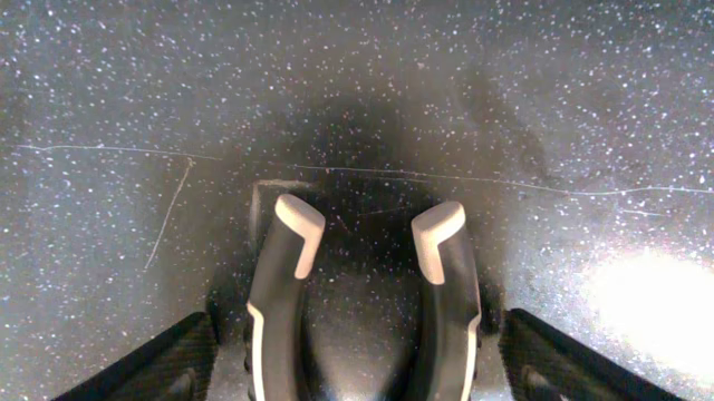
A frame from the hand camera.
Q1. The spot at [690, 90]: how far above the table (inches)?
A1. 0 inches.

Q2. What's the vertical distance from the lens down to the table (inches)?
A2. 4 inches.

